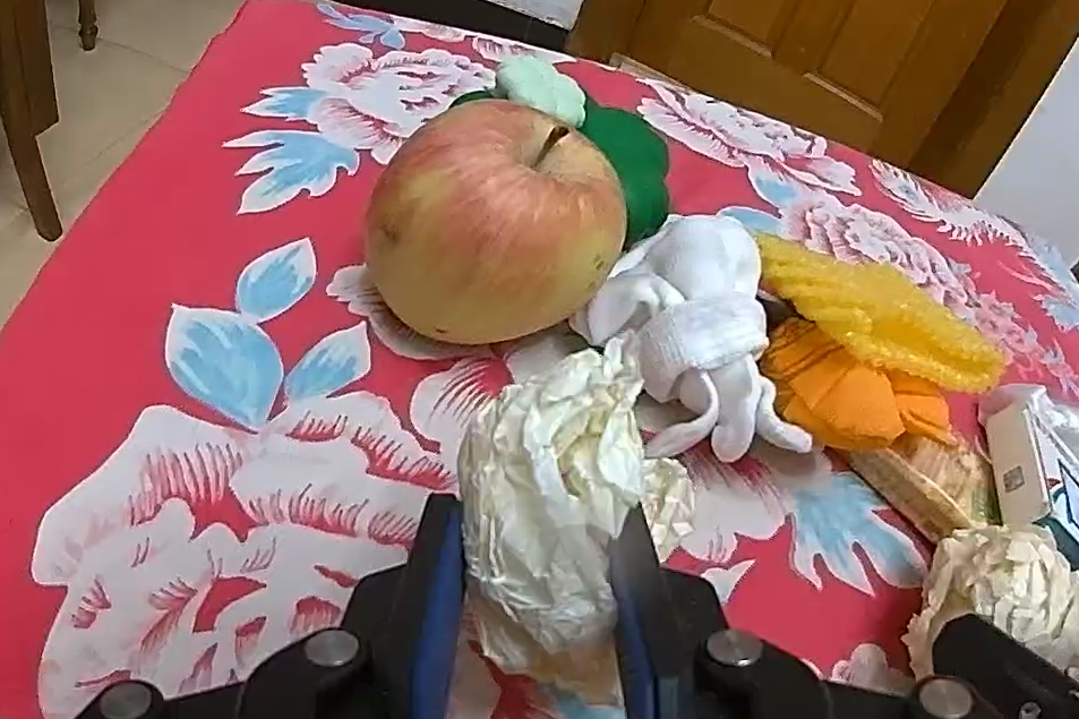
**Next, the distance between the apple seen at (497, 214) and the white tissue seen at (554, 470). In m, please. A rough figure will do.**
~0.08 m

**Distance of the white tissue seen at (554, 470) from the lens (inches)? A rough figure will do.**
~4 in

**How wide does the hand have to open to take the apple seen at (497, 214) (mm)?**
~64 mm

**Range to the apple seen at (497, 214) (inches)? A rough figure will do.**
~7 in

